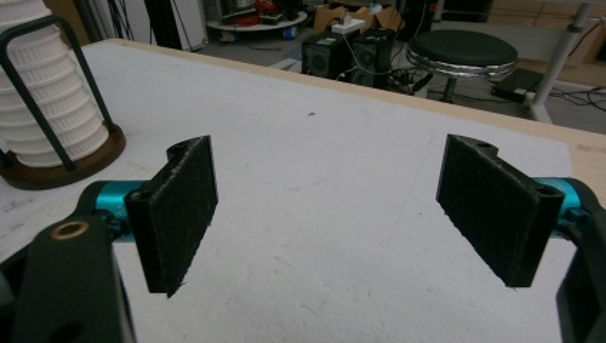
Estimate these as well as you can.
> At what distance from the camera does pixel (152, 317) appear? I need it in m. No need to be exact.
0.18 m.
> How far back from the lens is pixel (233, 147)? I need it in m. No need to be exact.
0.32 m.
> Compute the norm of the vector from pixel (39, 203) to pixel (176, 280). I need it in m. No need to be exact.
0.26 m.
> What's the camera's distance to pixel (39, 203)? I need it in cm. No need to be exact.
26 cm.
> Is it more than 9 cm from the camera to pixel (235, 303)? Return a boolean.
True
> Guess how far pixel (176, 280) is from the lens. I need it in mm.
79 mm.
